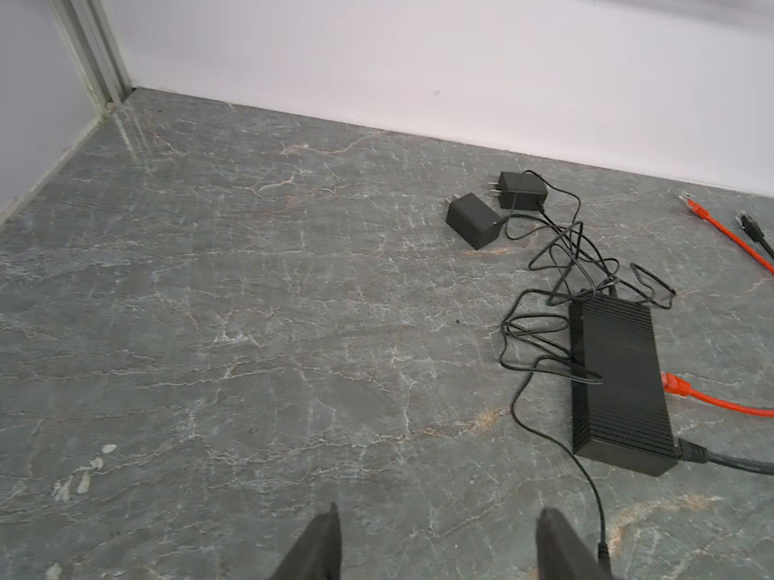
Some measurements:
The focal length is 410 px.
How far do I shift left or right to line up with the black adapter box near x=472, y=218 in centimetres? -> Roughly 4.9 cm to the right.
What forward distance along the gripper's axis separates the fingertips from the black adapter box near x=472, y=218 in centimetres? -> Around 34.5 cm to go.
